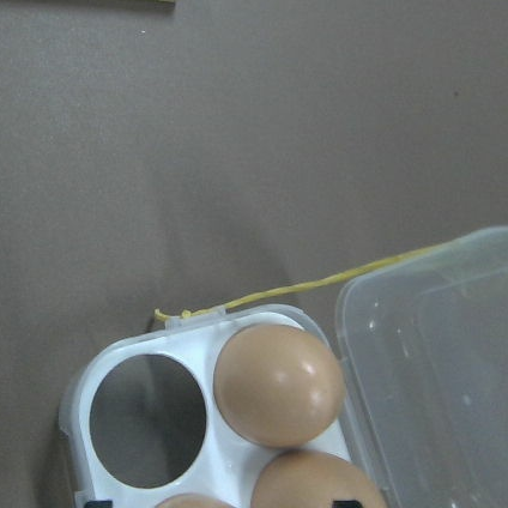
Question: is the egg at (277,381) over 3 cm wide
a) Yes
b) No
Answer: a

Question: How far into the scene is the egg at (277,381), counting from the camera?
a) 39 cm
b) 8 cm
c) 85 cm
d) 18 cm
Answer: d

